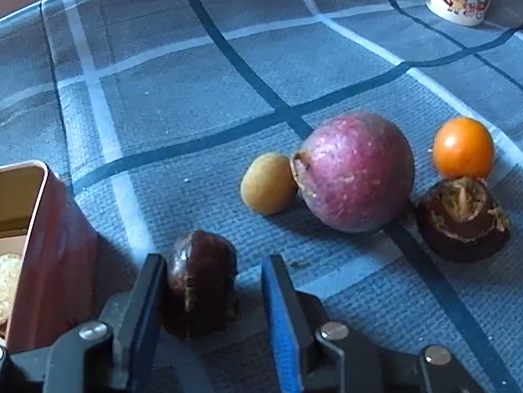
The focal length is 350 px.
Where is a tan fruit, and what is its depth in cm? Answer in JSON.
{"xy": [268, 184], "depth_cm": 14.5}
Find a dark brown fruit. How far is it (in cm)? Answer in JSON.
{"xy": [202, 283], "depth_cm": 9.7}
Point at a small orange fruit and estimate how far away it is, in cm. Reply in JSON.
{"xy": [464, 148], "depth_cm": 13.5}
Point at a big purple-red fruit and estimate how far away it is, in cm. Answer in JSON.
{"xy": [356, 171], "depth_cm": 11.7}
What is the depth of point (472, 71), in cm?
21.8
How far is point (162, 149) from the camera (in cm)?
19.4
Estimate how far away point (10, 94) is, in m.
0.237
